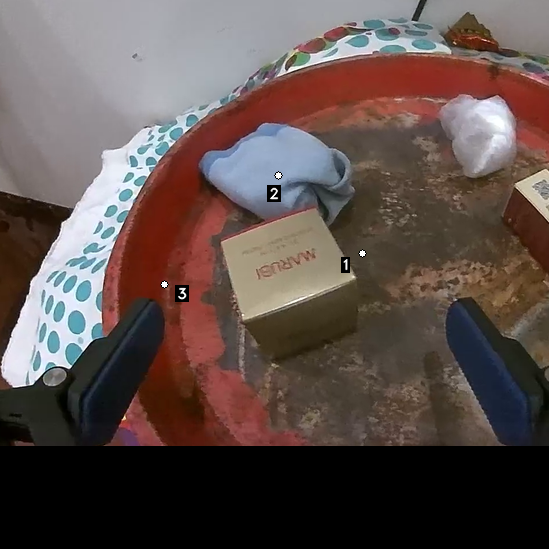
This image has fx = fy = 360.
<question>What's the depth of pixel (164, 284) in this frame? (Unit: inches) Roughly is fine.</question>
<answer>8 inches</answer>
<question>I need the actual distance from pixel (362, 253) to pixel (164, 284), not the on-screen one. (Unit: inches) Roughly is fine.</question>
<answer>4 inches</answer>
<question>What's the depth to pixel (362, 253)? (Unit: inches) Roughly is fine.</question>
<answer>7 inches</answer>
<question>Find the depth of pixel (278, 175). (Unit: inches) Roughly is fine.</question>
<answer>7 inches</answer>
